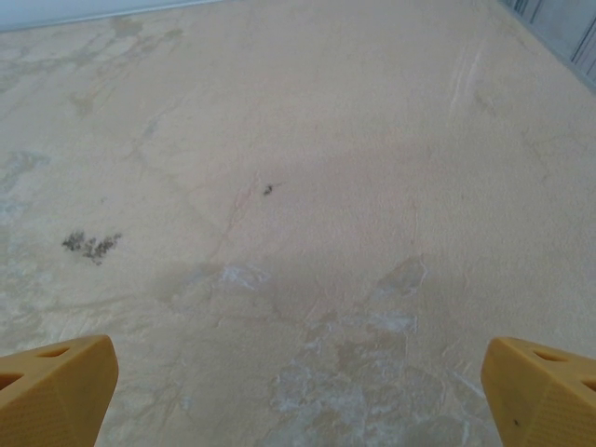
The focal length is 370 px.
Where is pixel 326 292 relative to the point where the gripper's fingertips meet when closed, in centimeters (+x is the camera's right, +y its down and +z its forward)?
(1.4, -0.1, 7.7)

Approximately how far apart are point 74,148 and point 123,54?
0.12 meters

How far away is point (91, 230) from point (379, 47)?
0.25 meters

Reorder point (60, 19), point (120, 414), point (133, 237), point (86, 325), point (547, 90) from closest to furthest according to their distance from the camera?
point (120, 414) < point (86, 325) < point (133, 237) < point (547, 90) < point (60, 19)

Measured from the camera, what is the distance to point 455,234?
18.5cm

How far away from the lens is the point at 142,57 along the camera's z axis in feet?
1.00

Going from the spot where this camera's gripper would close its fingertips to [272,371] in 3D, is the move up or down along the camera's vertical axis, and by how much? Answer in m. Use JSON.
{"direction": "down", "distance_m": 0.028}

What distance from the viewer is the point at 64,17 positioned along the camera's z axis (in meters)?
0.36

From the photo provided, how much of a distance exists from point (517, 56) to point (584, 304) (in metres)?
0.20

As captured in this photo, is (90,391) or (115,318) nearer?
(90,391)

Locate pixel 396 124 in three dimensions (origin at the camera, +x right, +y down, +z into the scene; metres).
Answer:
(0.065, -0.062, 0.236)

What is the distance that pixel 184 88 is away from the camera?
274 mm

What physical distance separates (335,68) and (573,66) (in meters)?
0.17

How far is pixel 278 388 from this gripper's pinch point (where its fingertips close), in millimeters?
64

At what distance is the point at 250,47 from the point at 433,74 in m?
0.15

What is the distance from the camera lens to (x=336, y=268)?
7.01 inches

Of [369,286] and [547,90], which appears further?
[547,90]

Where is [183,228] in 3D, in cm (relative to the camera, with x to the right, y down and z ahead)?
(-6.0, 0.4, 19.8)

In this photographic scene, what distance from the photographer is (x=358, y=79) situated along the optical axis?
26.7 cm

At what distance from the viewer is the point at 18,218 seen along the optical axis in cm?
21.0

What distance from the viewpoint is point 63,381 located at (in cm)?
7.6

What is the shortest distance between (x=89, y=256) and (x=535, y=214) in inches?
9.21

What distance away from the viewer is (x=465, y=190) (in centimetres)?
20.1

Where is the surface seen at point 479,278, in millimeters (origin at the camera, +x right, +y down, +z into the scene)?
(86, 27, 170)

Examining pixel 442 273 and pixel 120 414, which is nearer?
pixel 120 414

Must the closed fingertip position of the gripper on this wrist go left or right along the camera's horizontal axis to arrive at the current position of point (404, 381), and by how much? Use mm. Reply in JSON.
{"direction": "right", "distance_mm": 43}

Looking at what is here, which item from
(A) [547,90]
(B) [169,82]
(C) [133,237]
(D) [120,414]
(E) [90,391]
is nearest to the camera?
(E) [90,391]
